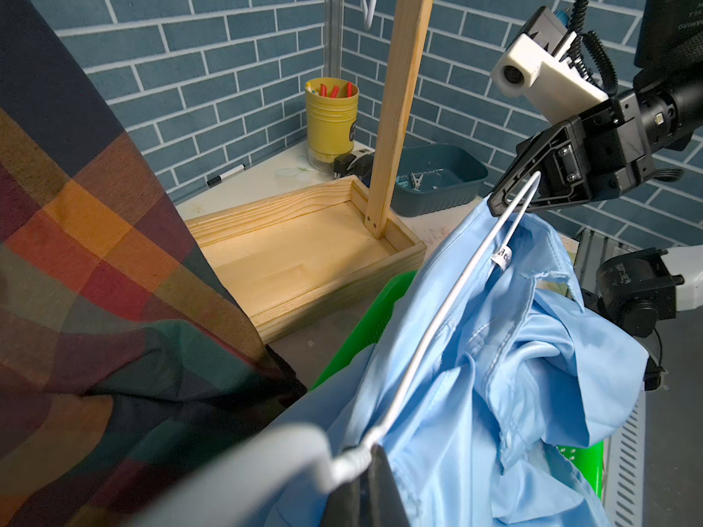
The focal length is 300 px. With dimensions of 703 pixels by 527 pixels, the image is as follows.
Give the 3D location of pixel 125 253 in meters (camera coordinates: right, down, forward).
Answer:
(-0.183, -0.007, 0.249)

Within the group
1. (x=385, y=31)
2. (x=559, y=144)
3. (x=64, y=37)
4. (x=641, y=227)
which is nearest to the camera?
(x=559, y=144)

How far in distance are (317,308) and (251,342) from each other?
0.381 ft

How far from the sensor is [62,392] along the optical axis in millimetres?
169

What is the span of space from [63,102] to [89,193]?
60 mm

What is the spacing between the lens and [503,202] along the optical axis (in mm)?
254

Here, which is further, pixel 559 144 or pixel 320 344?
pixel 320 344

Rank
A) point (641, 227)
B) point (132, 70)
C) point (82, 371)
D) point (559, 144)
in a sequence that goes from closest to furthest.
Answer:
1. point (82, 371)
2. point (559, 144)
3. point (132, 70)
4. point (641, 227)

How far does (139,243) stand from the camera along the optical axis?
260 millimetres

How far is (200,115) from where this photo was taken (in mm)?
616

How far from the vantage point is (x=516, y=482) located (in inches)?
8.42

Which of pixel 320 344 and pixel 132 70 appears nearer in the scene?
pixel 320 344

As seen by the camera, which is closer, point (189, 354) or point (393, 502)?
point (393, 502)

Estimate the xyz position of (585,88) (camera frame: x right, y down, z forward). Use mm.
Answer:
(186, -129, 235)

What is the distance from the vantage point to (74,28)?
42.6cm

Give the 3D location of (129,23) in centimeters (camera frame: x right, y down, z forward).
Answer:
(-32.5, -33.1, 47.2)

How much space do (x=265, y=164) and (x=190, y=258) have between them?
0.487m

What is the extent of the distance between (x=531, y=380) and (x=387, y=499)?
0.765 feet

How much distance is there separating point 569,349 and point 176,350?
321 mm

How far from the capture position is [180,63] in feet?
1.804

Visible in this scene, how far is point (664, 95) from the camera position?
0.234 metres

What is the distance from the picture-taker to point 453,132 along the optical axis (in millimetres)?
742

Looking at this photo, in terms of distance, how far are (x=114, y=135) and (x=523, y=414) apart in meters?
0.397
